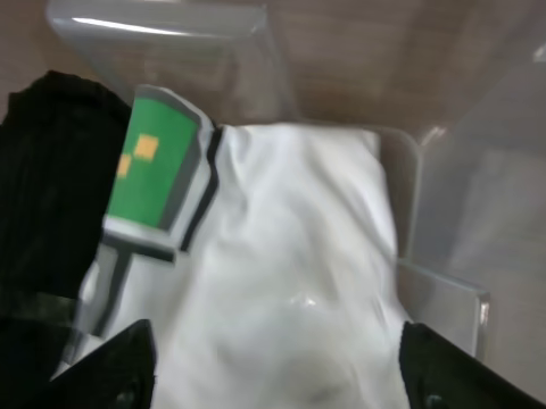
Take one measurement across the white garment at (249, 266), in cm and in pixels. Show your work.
True span ≈ 11.1 cm
Edges: (131, 266), (394, 266)
Span in the image = 394 − 131 = 263 px
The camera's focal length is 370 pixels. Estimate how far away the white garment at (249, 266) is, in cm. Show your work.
Distance from the camera = focal length × true span ÷ span in the image = 370 × 11.1 ÷ 263 = 15.6 cm
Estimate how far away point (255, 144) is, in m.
0.174
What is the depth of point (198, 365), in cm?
15.1
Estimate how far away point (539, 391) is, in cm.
18.8
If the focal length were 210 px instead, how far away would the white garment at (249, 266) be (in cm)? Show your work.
Distance from the camera = focal length × true span ÷ span in the image = 210 × 11.1 ÷ 263 = 8.9 cm
